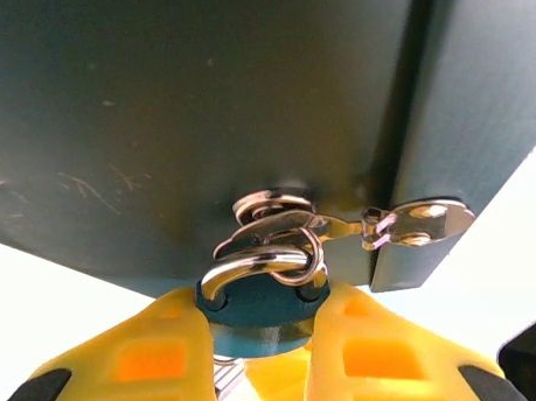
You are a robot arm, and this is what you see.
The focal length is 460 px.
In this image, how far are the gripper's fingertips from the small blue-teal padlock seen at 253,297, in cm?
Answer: 1.2 centimeters
